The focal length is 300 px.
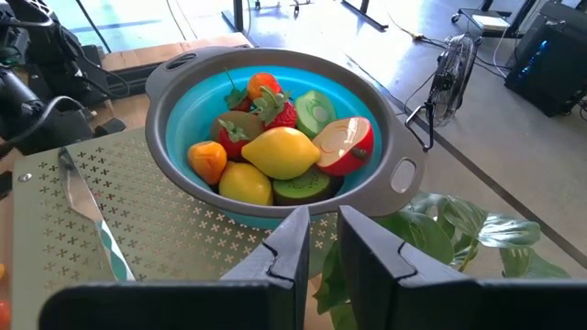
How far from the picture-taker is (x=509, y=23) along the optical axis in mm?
2976

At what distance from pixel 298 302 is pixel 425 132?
204.2cm

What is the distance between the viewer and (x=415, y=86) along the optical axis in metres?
2.328

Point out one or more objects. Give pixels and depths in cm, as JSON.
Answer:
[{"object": "bowl", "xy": [182, 157], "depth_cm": 23.5}, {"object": "rack", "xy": [174, 240], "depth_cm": 24.2}]

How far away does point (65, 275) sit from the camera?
0.215 m

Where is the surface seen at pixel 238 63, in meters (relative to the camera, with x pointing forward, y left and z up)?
(0.296, 0.061, 0.102)

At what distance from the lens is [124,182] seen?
0.898 ft

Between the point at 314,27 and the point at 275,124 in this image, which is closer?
the point at 275,124

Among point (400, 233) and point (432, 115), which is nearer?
point (400, 233)

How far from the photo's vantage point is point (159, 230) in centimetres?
24.7

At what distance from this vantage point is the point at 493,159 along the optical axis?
1852mm

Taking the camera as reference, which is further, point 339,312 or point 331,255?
point 331,255

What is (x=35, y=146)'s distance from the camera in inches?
13.21

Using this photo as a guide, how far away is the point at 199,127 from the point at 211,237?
10.0 cm

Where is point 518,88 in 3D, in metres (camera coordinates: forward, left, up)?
(2.430, -1.816, 0.638)

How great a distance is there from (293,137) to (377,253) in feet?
0.571

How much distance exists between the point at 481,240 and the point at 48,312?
23.4 centimetres

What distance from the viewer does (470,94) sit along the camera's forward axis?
2326mm
